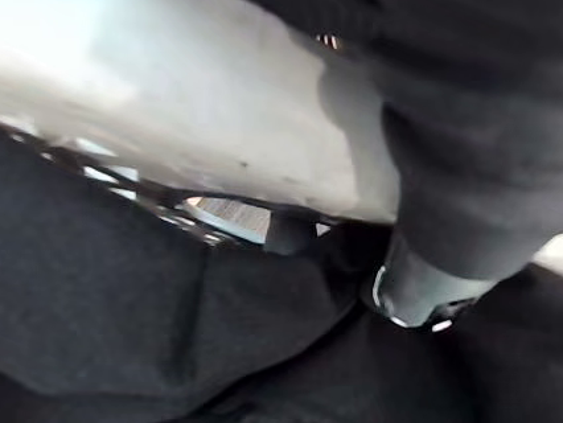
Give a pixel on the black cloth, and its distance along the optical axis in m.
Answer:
(172, 414), 0.087 m

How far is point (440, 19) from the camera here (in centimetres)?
4.7

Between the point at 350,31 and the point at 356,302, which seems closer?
the point at 350,31

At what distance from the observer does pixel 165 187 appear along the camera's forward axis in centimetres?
12.5

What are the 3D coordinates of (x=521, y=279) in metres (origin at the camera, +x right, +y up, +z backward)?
(0.061, -0.017, -0.093)

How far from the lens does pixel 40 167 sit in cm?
9.1

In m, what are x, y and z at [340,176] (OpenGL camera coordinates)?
(0.013, 0.008, -0.086)

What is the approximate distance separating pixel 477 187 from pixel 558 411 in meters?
0.067

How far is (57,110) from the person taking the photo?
0.085 m

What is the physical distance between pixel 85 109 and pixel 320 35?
1.76 inches

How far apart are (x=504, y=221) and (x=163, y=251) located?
0.224ft

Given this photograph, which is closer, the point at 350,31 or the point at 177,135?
the point at 350,31

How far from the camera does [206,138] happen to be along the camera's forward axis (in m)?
0.082

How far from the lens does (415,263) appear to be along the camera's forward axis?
7.7cm

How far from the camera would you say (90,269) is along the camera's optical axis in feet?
0.282

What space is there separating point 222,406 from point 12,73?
0.251ft

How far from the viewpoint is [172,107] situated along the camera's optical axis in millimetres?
79
